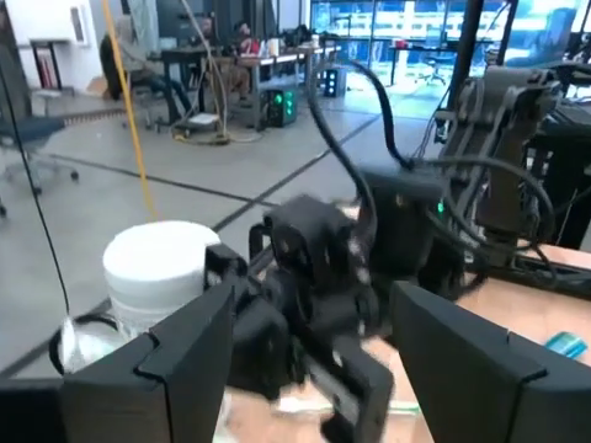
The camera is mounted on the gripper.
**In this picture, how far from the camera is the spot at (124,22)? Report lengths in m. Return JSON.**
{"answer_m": 4.199}

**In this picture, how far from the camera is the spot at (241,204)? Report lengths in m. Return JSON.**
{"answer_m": 2.979}

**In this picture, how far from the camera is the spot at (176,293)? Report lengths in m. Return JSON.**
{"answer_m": 0.320}

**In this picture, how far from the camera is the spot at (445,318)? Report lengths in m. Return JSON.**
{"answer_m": 0.083}

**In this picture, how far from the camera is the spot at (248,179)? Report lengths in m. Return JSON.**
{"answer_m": 3.442}

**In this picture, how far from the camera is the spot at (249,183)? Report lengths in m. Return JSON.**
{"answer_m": 3.324}

